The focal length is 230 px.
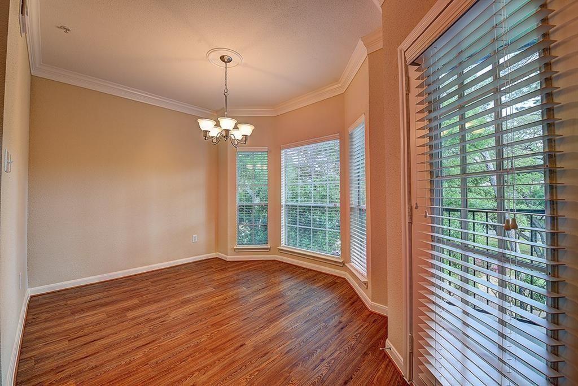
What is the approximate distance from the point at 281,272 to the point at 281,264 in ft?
1.28

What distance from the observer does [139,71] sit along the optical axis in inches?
117

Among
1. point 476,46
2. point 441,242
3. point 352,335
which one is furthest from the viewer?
point 352,335

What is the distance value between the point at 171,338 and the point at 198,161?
303cm

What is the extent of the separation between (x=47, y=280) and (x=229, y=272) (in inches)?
86.9

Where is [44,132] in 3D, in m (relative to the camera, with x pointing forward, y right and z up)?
(2.83, -3.00, 0.74)

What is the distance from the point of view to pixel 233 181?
432 centimetres

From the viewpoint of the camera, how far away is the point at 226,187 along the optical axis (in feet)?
14.3

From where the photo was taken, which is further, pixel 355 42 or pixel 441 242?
pixel 355 42

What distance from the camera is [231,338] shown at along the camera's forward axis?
6.45ft

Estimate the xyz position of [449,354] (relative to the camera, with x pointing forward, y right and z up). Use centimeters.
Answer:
(114, 80, -80)

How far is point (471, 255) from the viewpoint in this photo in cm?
103

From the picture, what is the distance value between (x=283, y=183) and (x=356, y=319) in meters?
2.45

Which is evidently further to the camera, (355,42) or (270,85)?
(270,85)

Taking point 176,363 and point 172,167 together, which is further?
point 172,167

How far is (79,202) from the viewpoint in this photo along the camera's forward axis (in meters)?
3.10

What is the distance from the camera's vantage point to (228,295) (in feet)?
9.20

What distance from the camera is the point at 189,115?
4.18m

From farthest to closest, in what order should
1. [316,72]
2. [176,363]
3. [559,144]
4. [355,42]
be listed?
[316,72] > [355,42] > [176,363] > [559,144]

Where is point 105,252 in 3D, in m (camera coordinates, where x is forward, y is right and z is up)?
(3.28, -2.61, -0.85)

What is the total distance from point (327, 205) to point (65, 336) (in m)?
3.15

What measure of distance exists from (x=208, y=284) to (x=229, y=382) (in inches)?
70.6

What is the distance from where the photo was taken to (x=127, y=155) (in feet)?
11.5
